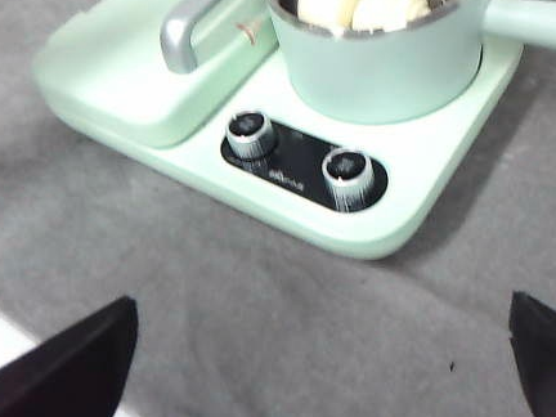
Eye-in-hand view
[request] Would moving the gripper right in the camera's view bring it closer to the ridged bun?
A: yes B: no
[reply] A
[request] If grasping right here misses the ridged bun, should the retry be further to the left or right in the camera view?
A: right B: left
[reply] A
